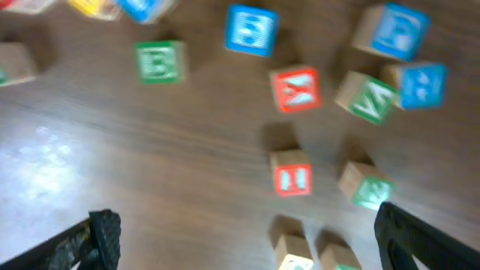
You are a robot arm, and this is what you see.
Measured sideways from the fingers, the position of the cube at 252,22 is nine millimetres right.
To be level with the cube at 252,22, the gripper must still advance one hundred eighteen millimetres.
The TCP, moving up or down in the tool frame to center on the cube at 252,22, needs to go sixty-nine millimetres up.
